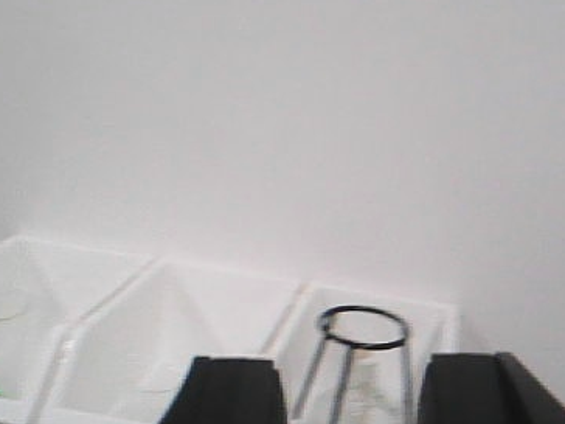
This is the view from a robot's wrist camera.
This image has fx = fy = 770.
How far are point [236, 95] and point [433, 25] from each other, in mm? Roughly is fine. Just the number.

201

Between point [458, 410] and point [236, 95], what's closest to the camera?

point [458, 410]

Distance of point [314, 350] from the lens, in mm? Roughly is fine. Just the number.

745

